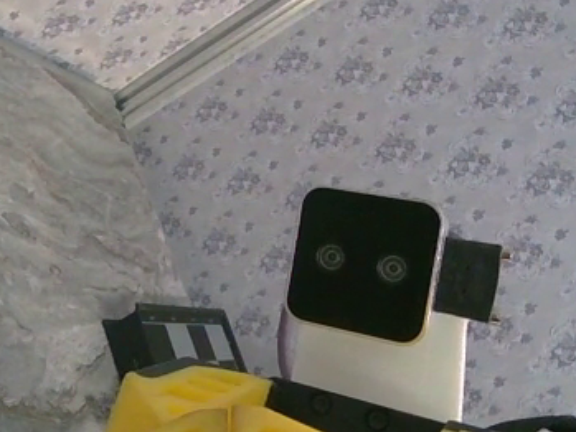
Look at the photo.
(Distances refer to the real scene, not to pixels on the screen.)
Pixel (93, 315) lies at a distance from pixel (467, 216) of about 421 mm.
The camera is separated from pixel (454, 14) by 794 mm.
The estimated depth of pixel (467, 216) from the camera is 746 mm.
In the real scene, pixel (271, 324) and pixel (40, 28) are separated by 453 mm, point to point.
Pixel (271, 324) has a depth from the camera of 820 mm.
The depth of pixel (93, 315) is 585 mm.
